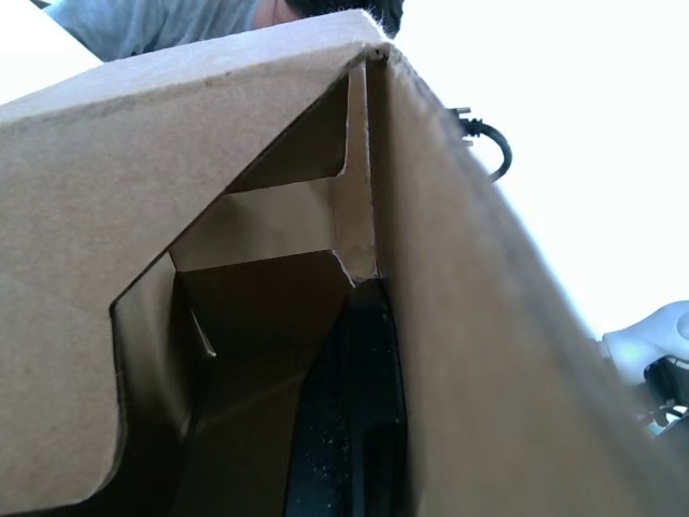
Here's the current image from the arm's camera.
| camera range gap the spot at pixel <100, 21> over the spot at pixel <475, 336> (millimeters) | 680 |
| lens-to-spot at pixel <100, 29> distance (millimeters) | 729 |
| the spot at pixel <98, 278> z-depth (millimeters) | 48 |
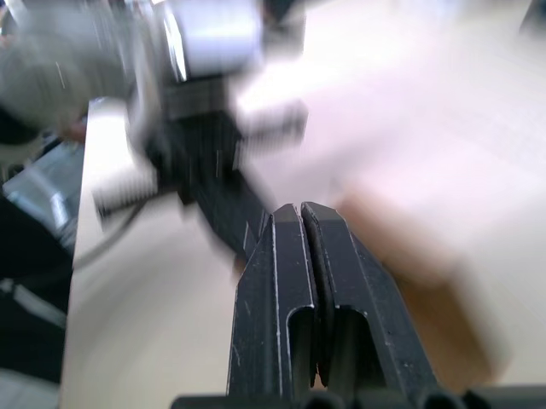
| camera range gap the spot at pixel <194, 132> over the spot at pixel <292, 285> (millimeters) | 106 |
| lens-to-spot at pixel <332, 244> distance (millimeters) | 71 |
| the spot at pixel <104, 33> z-depth (millimeters) | 198 |
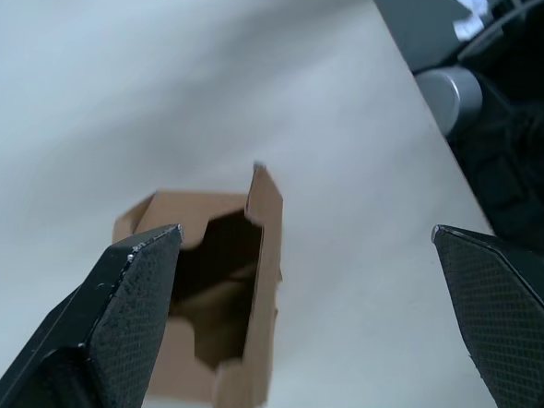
| camera range gap the spot at pixel <322, 37> over the spot at pixel <530, 299> (millimeters) | 240 |
| lens-to-spot at pixel <293, 12> distance (millimeters) | 307 |
| the spot at pixel <252, 59> z-depth (millimeters) | 291 |
